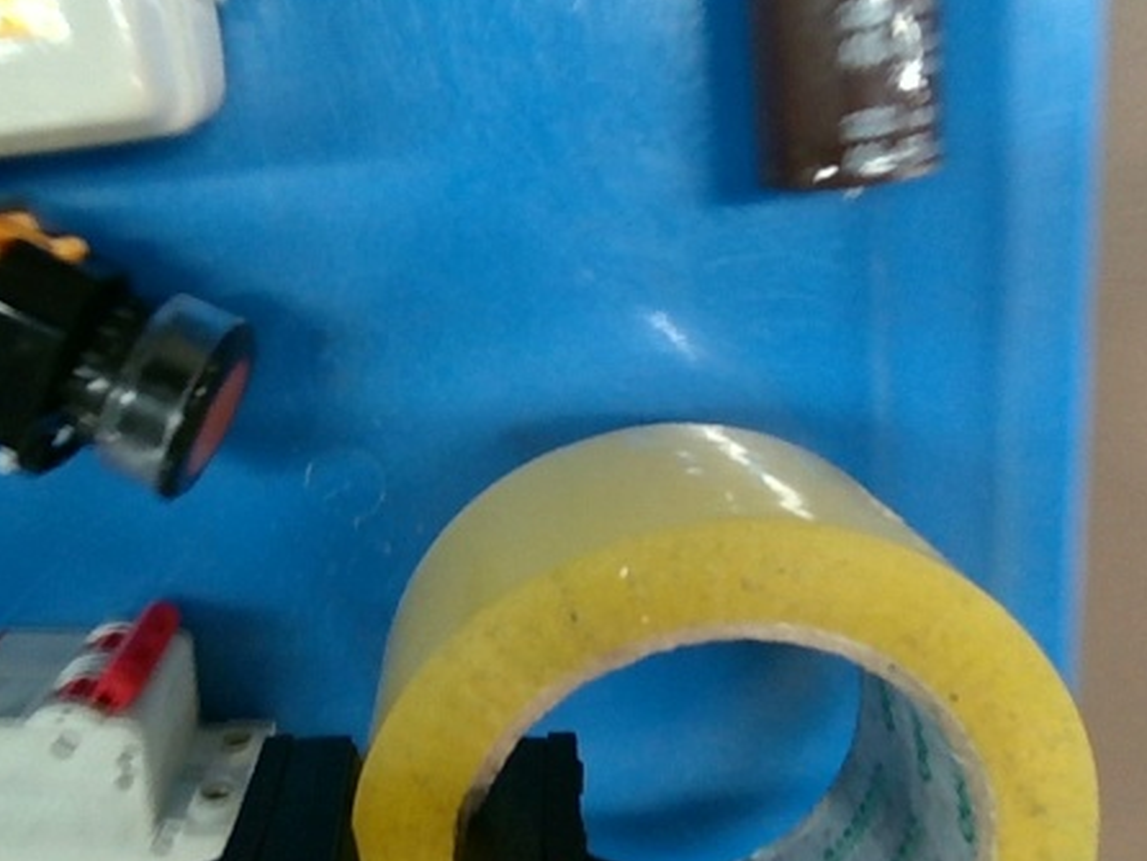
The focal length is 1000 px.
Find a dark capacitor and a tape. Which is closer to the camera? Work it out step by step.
Dark capacitor: at (839, 37), depth ≈ 15.3 cm
Tape: at (729, 666), depth ≈ 21.7 cm
Depths: 15.3 < 21.7
Closer to the camera: dark capacitor
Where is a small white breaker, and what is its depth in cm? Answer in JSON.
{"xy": [34, 782], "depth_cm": 18.2}
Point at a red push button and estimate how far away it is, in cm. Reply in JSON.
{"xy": [137, 391], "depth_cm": 16.5}
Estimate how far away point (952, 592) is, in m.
0.124
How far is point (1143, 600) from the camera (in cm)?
21.3
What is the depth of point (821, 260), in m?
0.187
